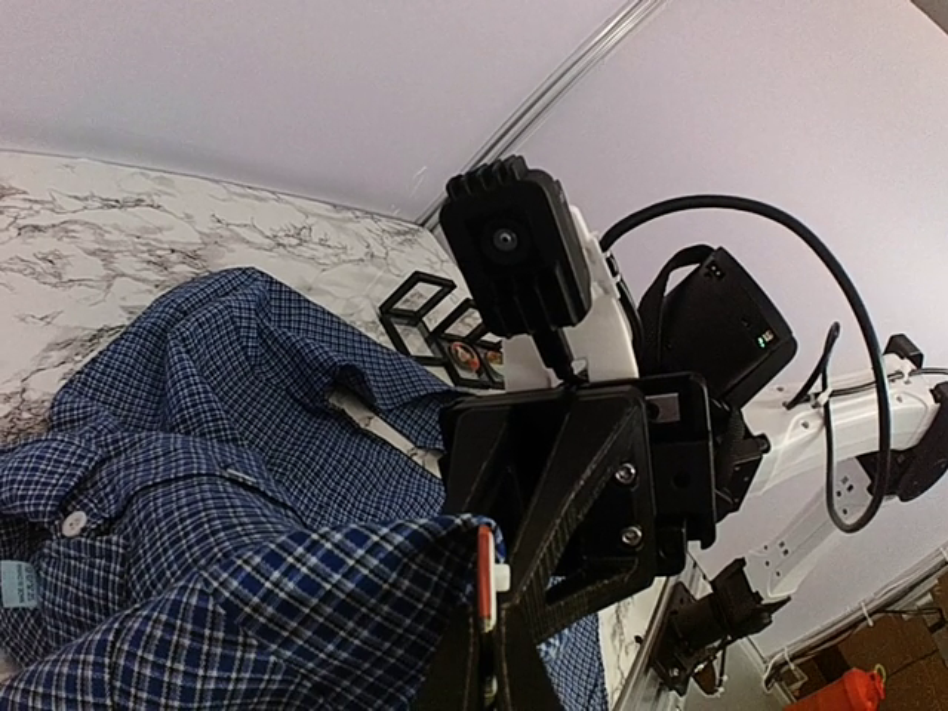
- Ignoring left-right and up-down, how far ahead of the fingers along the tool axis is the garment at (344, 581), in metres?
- Approximately 0.010 metres.
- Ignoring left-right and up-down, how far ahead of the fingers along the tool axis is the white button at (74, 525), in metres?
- Approximately 0.057 metres.
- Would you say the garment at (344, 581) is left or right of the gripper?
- Pretty sure it's left.
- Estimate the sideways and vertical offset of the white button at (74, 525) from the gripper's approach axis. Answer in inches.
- It's 7.3 inches left and 1.8 inches down.
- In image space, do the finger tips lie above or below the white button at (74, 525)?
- In the picture, the finger tips are below the white button at (74, 525).
